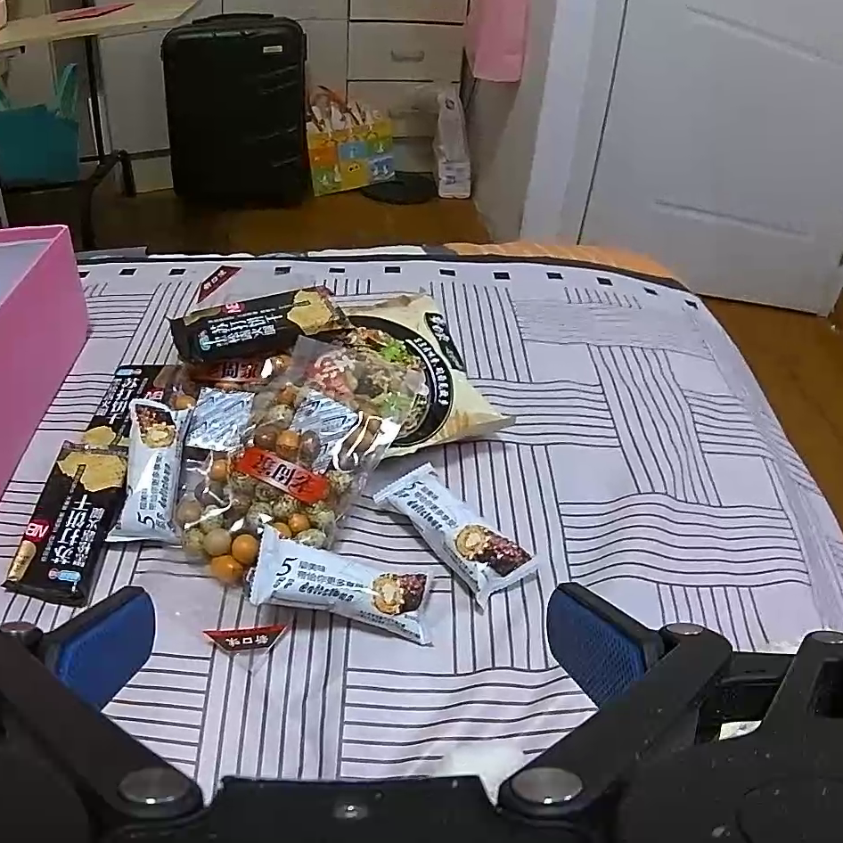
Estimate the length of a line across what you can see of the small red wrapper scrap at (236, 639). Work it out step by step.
True span ≈ 3.8 cm
Edge pixels: (210, 642), (281, 636)
Span in the image = sqrt((281 - 210)^2 + (642 - 636)^2) = 71 px
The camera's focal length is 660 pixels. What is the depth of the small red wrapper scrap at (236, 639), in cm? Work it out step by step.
Distance = focal length * true span / span in the image = 660 * 3.8 / 71 = 35.3 cm
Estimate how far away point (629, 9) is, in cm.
103.8
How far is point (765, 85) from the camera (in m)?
1.10
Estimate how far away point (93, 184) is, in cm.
148.7
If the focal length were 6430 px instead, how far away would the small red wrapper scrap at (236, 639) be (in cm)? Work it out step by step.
Distance = focal length * true span / span in the image = 6430 * 3.8 / 71 = 344.1 cm
